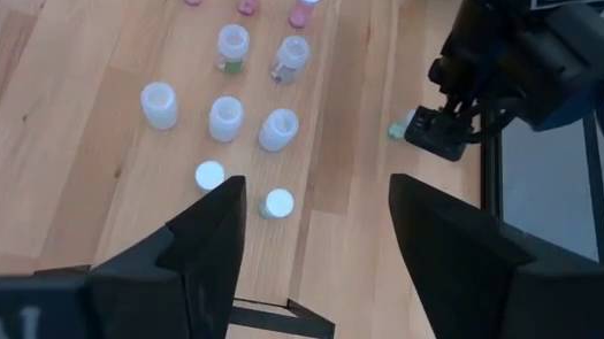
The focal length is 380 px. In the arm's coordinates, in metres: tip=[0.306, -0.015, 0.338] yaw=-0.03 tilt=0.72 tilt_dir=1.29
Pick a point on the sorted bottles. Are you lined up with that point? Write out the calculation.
Sorted bottles: at (227, 115)
Where the gripper would land, going straight down: (228, 247)
Gap right in the picture ≈ -0.016 m
Gap up in the picture ≈ 0.120 m
Picture right, in the arm's axes = (cos(yaw), sin(yaw)) = (cos(-0.03), sin(-0.03)) = (1.000, -0.030)
Picture up, in the arm's axes = (-sin(yaw), cos(yaw)) = (0.030, 1.000)
Move = gap right · picture right + gap up · picture up = -0.016 · (1.000, -0.030) + 0.120 · (0.030, 1.000) = (-0.012, 0.120) m
New position = tip + move = (0.306, -0.015) + (-0.012, 0.120) = (0.294, 0.105) m
Length of the move = √((-0.012)² + 0.120²) = 0.121 m
Lined up (within 0.02 m)? 0.121 ≥ 0.02, so no
